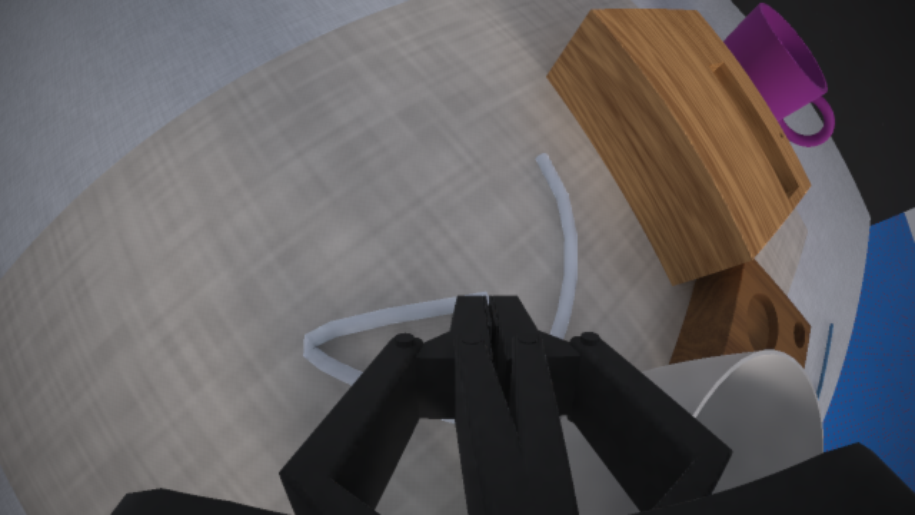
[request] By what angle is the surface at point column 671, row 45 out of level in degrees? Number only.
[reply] 0
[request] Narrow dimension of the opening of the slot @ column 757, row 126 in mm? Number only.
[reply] 23
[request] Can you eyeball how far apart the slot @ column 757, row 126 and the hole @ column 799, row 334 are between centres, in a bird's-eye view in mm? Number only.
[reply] 115
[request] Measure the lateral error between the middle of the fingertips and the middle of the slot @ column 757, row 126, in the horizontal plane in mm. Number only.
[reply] 180
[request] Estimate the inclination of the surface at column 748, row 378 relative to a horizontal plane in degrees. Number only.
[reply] 87
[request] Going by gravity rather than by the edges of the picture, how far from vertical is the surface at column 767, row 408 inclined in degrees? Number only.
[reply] 3
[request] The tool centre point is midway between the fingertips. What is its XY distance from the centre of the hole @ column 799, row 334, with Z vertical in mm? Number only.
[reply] 183
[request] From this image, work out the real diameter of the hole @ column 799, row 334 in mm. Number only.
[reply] 16
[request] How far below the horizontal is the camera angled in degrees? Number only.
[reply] 70
